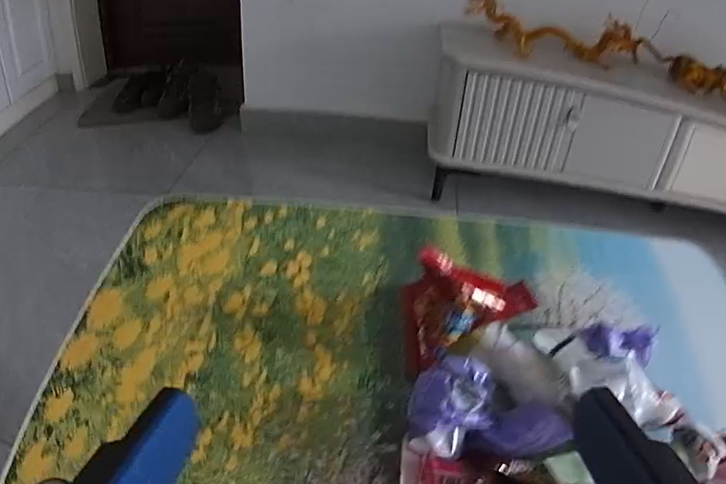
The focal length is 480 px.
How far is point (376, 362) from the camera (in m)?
0.314
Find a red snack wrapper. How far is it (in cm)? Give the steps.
Pixel: (451, 300)
Edges: (424, 250), (471, 331)
Size in pixels = sqrt((471 - 424)**2 + (331 - 250)**2) = 94 px
Physical size ~ 6.0 cm
Distance = focal length * physical size / size in pixels = 480 * 6.0 / 94 = 30.6 cm
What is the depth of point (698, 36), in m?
1.123
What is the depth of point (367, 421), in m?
0.279
